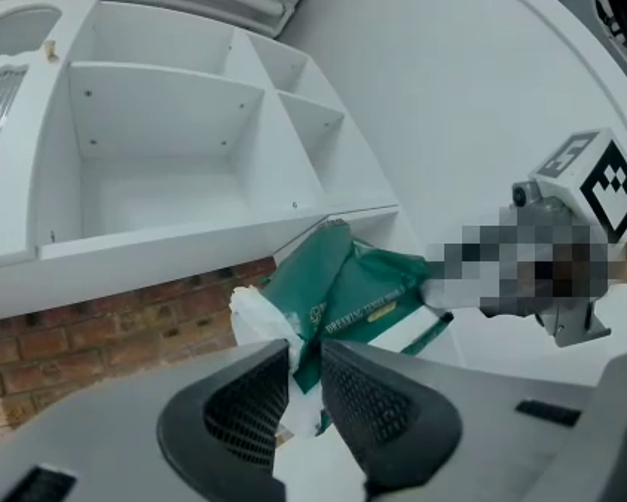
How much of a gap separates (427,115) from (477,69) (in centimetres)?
25.2

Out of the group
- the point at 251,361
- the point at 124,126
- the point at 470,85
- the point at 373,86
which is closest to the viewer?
the point at 251,361

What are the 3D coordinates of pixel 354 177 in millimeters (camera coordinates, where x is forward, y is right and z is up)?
(644, 123, 219)

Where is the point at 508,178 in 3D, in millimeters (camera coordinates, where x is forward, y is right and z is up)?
(578, 639, 222)

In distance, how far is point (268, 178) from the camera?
1.576ft

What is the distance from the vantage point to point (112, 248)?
18.1cm

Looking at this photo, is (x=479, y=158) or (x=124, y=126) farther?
(x=479, y=158)

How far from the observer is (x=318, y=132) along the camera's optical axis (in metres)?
0.649

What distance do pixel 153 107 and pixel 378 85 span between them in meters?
0.881

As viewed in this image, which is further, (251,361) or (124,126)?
(124,126)

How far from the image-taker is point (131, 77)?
0.821 ft

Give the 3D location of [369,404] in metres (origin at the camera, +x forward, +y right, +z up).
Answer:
(0.081, 0.023, -0.062)

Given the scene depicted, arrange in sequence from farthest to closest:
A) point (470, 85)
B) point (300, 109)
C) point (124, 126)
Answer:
point (470, 85)
point (300, 109)
point (124, 126)

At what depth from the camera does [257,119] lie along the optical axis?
45.9 centimetres

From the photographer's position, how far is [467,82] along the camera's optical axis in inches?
22.53

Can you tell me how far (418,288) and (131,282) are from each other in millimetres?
422

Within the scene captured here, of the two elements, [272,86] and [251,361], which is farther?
[272,86]

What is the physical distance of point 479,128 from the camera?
600 mm

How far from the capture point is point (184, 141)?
461 mm

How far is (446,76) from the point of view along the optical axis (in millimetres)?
612

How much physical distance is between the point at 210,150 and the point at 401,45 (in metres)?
0.877

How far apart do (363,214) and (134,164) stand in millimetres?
545

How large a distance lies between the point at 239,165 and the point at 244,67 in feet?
0.890
